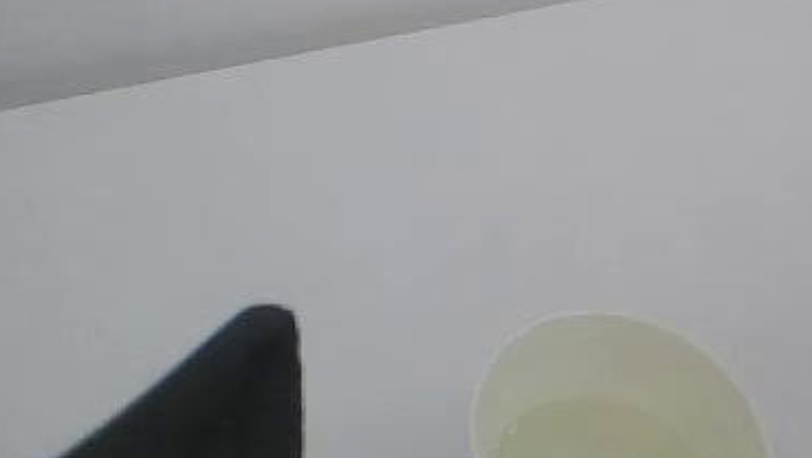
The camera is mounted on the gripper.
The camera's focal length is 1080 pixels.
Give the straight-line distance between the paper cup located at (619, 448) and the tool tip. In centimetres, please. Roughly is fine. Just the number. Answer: 19
